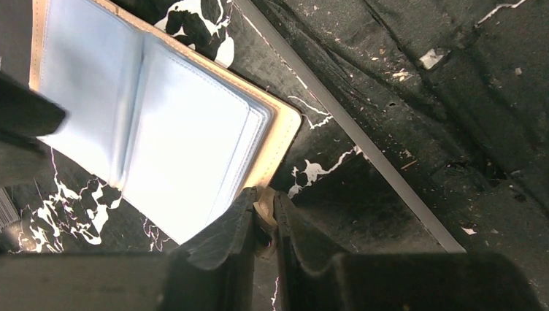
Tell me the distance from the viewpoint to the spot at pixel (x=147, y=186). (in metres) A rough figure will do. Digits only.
0.17
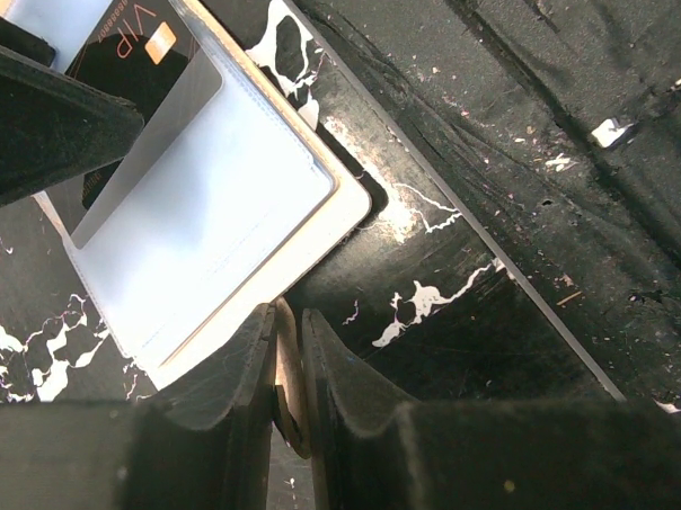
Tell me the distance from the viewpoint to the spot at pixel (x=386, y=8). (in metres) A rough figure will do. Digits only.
0.14
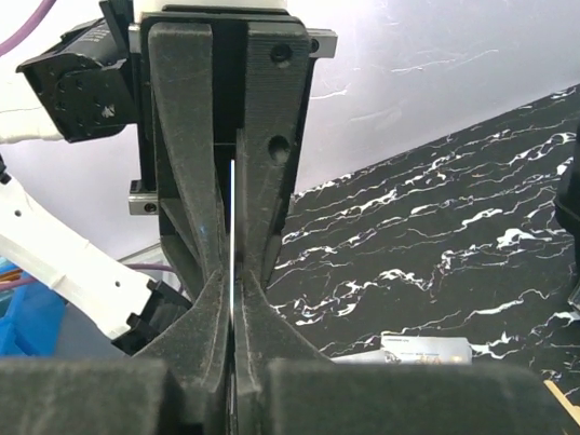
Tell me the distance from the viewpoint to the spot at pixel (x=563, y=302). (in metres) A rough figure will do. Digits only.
0.52
